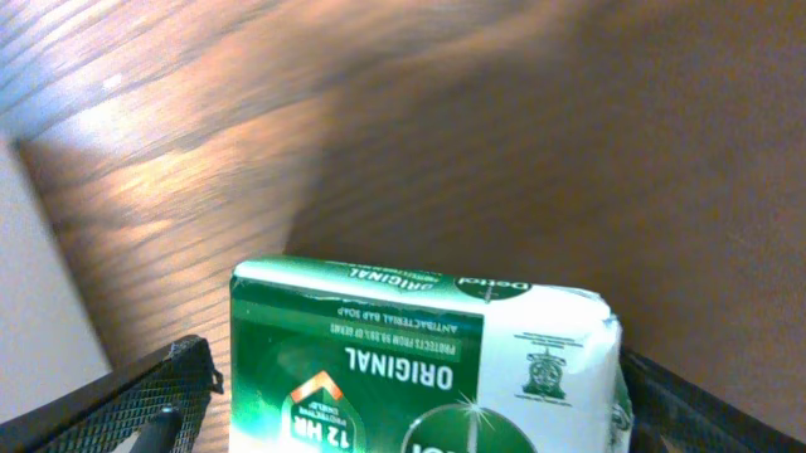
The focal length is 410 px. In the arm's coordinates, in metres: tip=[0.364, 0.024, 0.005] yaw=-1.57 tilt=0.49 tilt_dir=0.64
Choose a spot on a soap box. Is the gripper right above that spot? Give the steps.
Soap box: pixel (396, 360)
Going straight down, the gripper lands at: (398, 374)
Gap right in the picture ~ 0.004 m
Gap up in the picture ~ 0.009 m
Picture right, in the arm's axes = (cos(yaw), sin(yaw)) = (cos(-1.57), sin(-1.57)) = (0.001, -1.000)
Picture up, in the arm's axes = (-sin(yaw), cos(yaw)) = (1.000, 0.001)
Move = gap right * picture right + gap up * picture up = 0.004 * (0.001, -1.000) + 0.009 * (1.000, 0.001) = (0.009, -0.004) m
New position = tip + move = (0.364, 0.024) + (0.009, -0.004) = (0.373, 0.020) m
Length of the move = sqrt(0.009**2 + (-0.004)**2) = 0.010 m
Lined up (within 0.02 m)? 0.010 < 0.02, so yes
